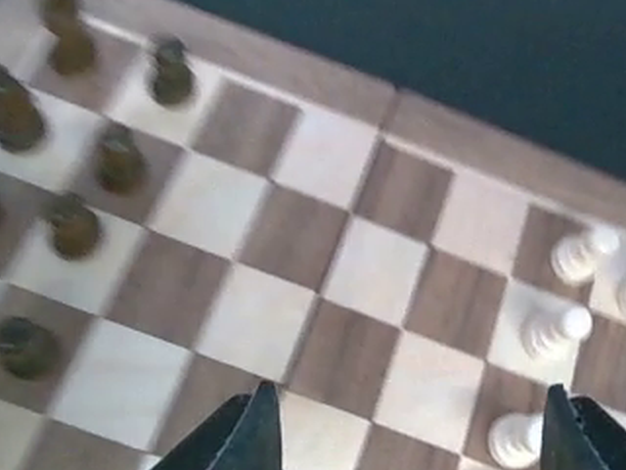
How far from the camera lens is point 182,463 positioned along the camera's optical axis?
0.07 metres

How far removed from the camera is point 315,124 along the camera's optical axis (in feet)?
0.89

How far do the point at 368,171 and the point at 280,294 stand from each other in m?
0.05

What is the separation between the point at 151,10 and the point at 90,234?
3.60 inches

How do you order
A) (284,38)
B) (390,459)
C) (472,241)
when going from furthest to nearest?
(284,38)
(472,241)
(390,459)

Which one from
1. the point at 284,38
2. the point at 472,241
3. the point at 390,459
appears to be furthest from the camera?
the point at 284,38

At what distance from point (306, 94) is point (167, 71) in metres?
0.05

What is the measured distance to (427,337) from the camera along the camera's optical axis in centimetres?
24.9

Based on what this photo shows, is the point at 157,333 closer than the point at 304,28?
Yes

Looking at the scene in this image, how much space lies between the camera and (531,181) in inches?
10.75

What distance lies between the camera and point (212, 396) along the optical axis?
236 mm

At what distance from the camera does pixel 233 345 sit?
0.792 ft

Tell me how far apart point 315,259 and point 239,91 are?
6.7 cm

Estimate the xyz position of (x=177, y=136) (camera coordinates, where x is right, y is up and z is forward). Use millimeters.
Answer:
(-45, 34, 264)

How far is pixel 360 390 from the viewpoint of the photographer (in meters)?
0.24

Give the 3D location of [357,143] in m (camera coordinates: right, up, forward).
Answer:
(0.016, 0.032, 0.270)

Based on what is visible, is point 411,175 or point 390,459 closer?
point 390,459

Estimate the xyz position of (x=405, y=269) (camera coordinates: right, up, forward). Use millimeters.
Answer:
(31, -11, 256)

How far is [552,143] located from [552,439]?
0.24 m

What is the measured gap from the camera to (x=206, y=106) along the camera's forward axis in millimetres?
269

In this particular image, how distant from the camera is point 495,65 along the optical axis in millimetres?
319

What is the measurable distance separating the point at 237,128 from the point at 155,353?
0.08 metres

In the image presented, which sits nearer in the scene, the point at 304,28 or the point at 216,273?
the point at 216,273
